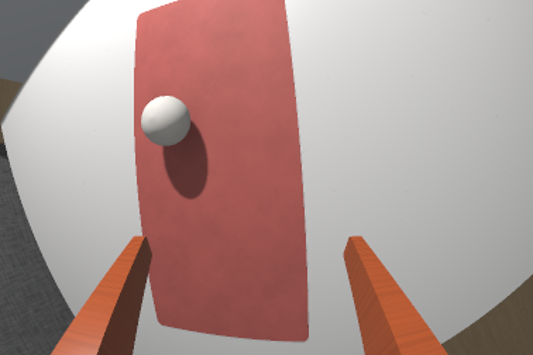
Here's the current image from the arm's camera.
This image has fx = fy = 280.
Q1. With a tolerance of 4 centimeters, is the gripper pointed at the ball? Format: JSON
A1. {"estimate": false}

Q2. Would you say the end effector should go up or down, in its camera view, to point directly at the spot at 222,281? Format: JSON
A2. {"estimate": "down"}

Q3. Sideways, where's the spot at 222,281 compared to the fingertips (centimetres)? Format: JSON Positive means right.
A3. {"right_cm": -3.7}

